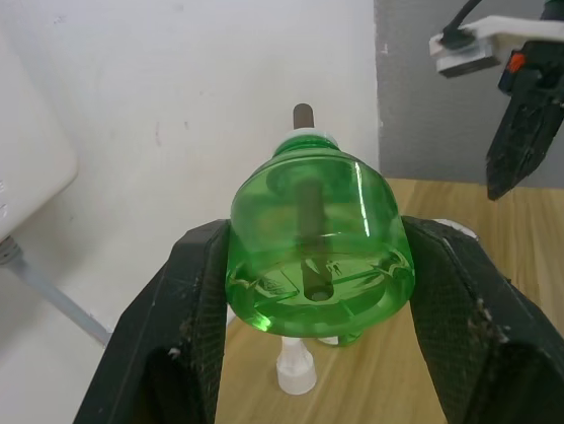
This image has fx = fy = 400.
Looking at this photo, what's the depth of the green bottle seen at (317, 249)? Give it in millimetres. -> The camera is 79 millimetres from the green bottle seen at (317, 249).
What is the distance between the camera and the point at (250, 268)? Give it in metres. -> Roughly 0.08 metres.
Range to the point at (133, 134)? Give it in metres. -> About 0.26 metres from the camera.
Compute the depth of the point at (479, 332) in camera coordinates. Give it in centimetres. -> 6 centimetres from the camera.
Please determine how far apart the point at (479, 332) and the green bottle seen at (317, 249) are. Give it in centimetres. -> Roughly 3 centimetres in a straight line.
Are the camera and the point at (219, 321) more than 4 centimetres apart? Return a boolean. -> True
